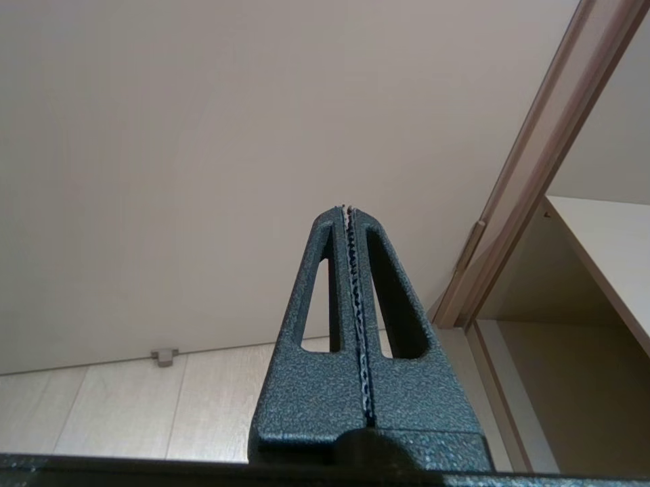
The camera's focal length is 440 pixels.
How far from the camera would you say the floor @ (x=71, y=412) is? -> approximately 0.756 meters
